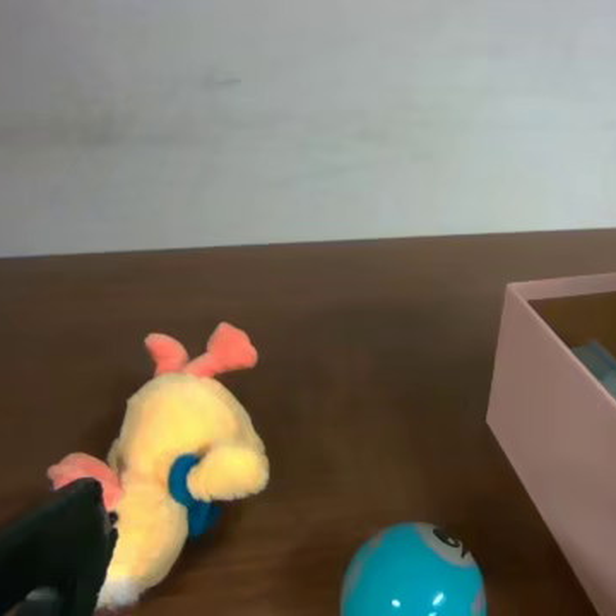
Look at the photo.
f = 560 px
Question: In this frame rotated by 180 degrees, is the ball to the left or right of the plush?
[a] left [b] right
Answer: [a] left

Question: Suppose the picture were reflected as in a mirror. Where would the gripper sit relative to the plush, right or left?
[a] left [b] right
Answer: [a] left

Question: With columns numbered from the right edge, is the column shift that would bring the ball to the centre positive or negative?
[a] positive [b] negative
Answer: [a] positive

